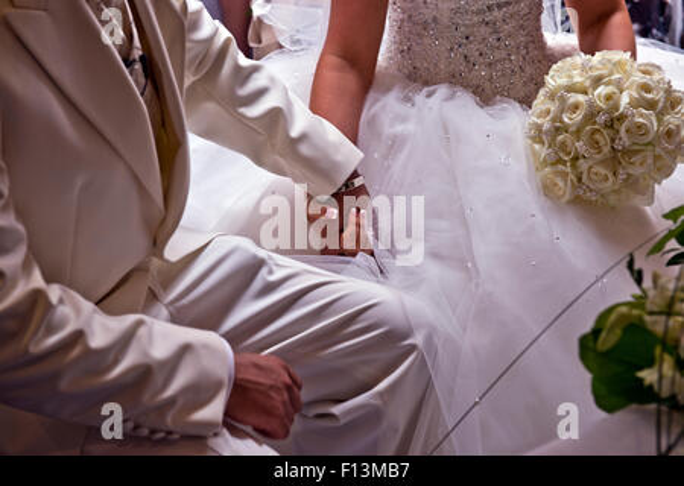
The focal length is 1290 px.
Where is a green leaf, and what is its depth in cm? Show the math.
Position in the image: (619, 368)
Edges: (613, 412), (630, 324)
Apparent size = sqrt((630 - 613)^2 + (412 - 324)^2) = 90 px
True size: about 11.0 cm
Distance from the camera = focal length * true size / apparent size = 1290 * 11.0 / 90 = 157.7 cm
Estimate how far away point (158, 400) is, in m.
1.880
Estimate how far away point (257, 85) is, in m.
2.345
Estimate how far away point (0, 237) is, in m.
1.802
